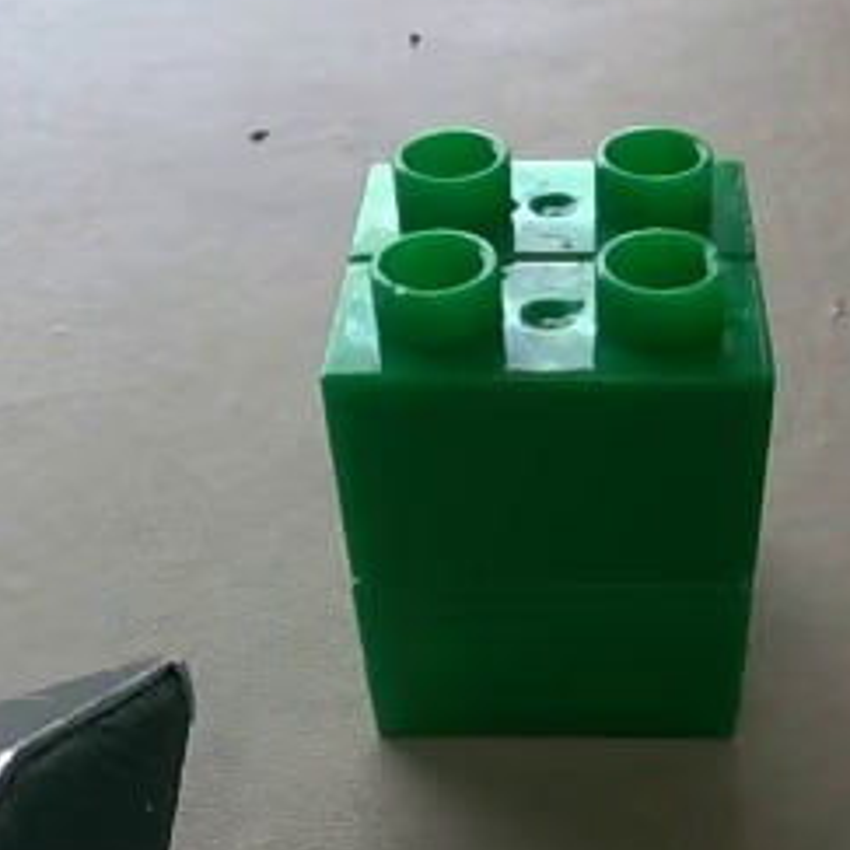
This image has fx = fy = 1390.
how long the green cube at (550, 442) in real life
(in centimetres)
5.0
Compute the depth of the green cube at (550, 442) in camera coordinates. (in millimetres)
102
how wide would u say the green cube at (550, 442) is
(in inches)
1.3
